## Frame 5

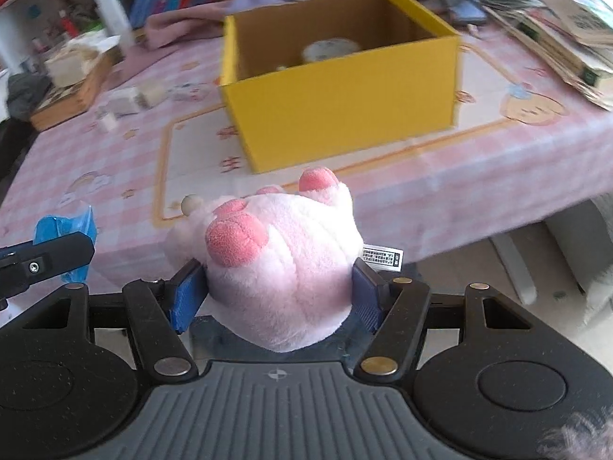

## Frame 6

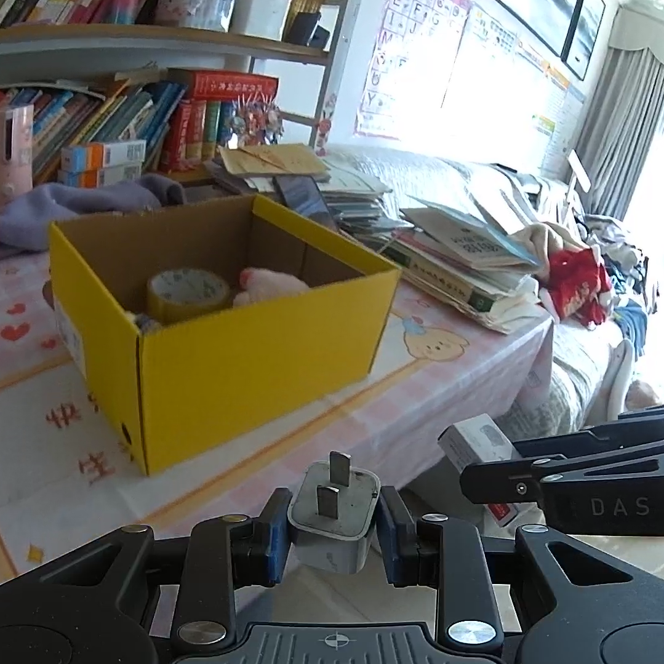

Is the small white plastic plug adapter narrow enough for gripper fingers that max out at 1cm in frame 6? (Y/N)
N
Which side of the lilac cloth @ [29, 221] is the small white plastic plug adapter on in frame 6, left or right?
right
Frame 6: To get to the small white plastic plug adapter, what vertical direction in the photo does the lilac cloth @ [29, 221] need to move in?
down
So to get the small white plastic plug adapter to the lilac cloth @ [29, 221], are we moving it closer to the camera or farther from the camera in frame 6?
farther
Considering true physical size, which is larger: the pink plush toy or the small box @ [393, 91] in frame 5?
the small box
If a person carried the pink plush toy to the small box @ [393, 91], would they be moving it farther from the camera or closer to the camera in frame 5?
farther
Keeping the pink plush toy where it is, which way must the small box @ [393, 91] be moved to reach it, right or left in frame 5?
left
